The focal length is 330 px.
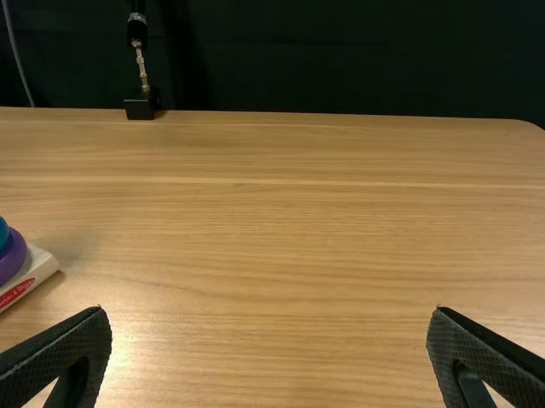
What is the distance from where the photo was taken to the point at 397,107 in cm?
71.1

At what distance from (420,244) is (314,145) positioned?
0.757 ft

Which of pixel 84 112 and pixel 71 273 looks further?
pixel 84 112

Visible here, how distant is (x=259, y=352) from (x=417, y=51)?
0.647 meters

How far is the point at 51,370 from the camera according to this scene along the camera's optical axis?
71 millimetres

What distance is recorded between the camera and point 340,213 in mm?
369

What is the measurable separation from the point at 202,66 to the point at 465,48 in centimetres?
52.1

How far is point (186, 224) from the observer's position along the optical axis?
346 mm

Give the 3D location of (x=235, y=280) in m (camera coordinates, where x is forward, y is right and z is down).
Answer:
(0.288, -0.032, 0.067)

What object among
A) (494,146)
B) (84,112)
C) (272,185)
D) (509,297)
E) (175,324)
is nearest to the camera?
(175,324)

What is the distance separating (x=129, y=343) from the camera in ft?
0.778

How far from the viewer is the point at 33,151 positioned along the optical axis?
18.40 inches

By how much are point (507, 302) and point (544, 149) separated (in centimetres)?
37.0

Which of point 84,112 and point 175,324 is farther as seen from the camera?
point 84,112

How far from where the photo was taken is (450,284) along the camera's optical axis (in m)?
0.291

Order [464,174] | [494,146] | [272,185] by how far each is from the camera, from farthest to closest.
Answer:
[494,146]
[464,174]
[272,185]

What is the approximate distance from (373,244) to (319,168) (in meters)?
0.151

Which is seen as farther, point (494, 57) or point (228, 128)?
point (494, 57)

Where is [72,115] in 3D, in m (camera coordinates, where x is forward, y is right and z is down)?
(0.575, -0.353, -0.157)

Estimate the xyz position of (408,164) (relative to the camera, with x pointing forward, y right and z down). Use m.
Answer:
(0.463, 0.190, -0.055)

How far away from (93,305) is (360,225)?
26.1 cm

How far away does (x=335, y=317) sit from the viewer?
26.1 cm

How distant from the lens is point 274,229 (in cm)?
34.4
